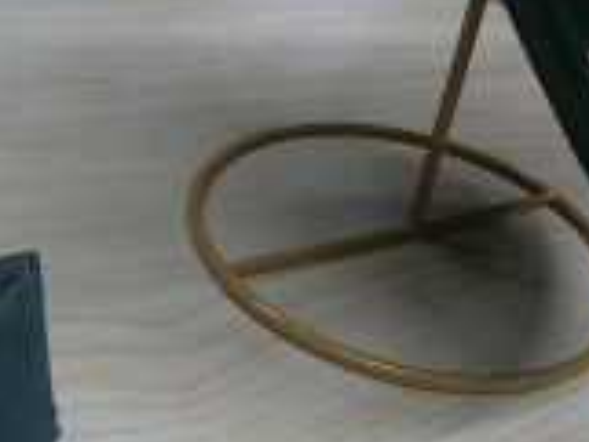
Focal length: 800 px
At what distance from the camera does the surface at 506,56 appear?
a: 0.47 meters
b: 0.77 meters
a
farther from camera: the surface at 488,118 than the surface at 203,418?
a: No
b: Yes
b
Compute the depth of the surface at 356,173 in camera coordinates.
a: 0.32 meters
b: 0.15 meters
a
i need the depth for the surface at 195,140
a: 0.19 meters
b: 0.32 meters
b
